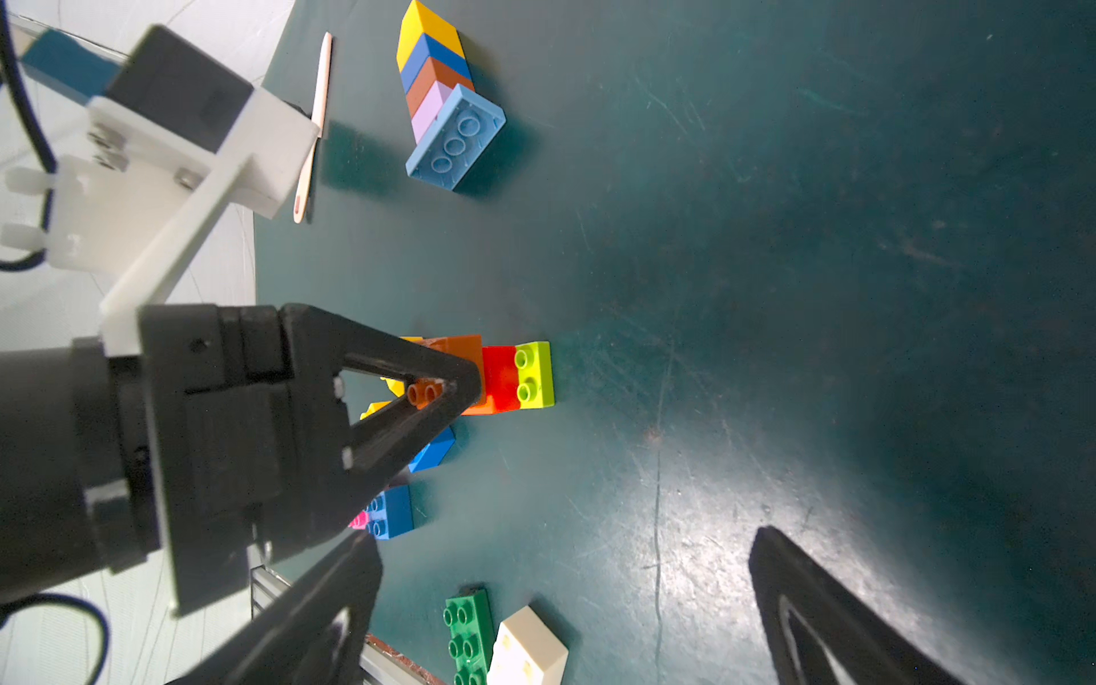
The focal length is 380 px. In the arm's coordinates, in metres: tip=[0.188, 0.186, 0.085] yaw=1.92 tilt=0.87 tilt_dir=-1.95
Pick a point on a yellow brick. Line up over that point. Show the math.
Yellow brick: at (431, 27)
Where the gripper would land: (686, 485)
Gap right in the image ~ -0.154 m
Gap up in the image ~ 0.251 m
Image right, in the arm's axes = (cos(yaw), sin(yaw)) = (cos(1.92), sin(1.92)) = (-0.342, 0.940)
Image up, in the arm's axes = (-sin(yaw), cos(yaw)) = (-0.940, -0.342)
Move = gap right * image right + gap up * image up = -0.154 * (-0.342, 0.940) + 0.251 * (-0.940, -0.342) = (-0.183, -0.231) m
Target = tip + move = (0.188, 0.186) + (-0.183, -0.231) = (0.005, -0.045) m
Distance to move = sqrt((-0.183)**2 + (-0.231)**2) = 0.295 m
Lined up before the move (within 0.02 m)? 0.295 >= 0.02, so no
